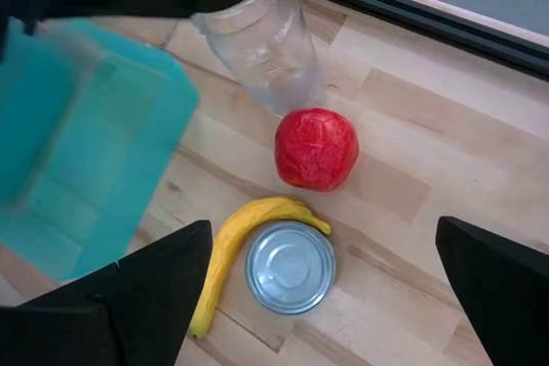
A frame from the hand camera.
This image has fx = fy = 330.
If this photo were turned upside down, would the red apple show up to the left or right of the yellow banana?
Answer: Left
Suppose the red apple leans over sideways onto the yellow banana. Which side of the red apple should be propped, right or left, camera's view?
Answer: Left
